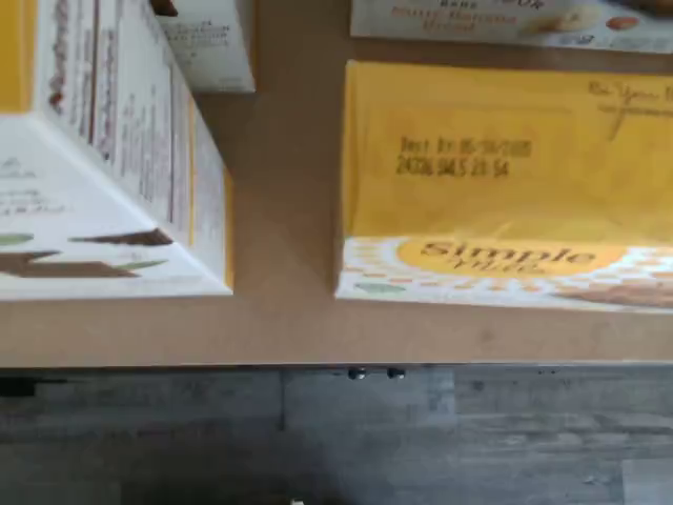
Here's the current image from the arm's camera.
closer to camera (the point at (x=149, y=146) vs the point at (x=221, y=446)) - The point at (x=149, y=146).
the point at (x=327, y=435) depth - 97.7 cm.
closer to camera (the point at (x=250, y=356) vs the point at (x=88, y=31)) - The point at (x=88, y=31).
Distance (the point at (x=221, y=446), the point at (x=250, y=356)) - 75.0 cm.
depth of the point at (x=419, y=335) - 27.8 cm.
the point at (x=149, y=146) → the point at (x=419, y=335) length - 16.5 cm.
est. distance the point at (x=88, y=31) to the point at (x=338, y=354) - 18.9 cm.
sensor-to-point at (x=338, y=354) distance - 27.5 cm.
